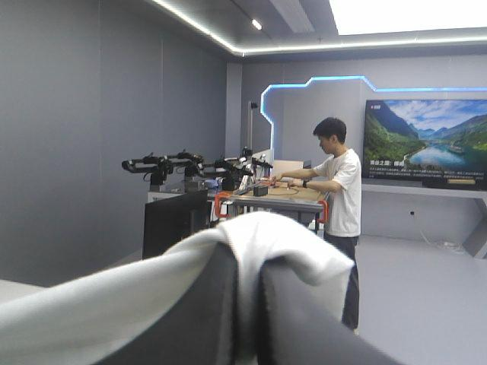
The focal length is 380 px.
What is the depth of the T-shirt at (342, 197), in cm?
254.1
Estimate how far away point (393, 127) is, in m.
5.042
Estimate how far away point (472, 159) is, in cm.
472.9
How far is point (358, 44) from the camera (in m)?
4.915
